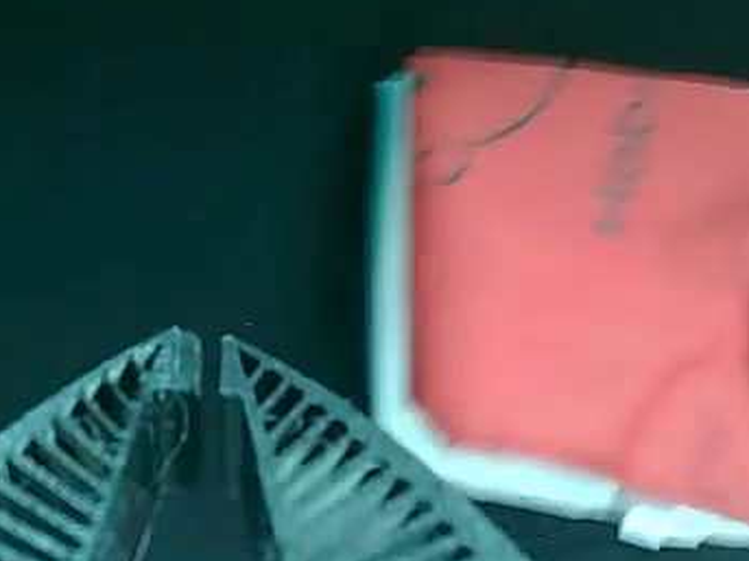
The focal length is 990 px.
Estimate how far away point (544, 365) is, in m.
0.306
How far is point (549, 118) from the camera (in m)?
0.348
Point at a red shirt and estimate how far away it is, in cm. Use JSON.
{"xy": [678, 245], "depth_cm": 33.5}
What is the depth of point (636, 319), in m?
0.321
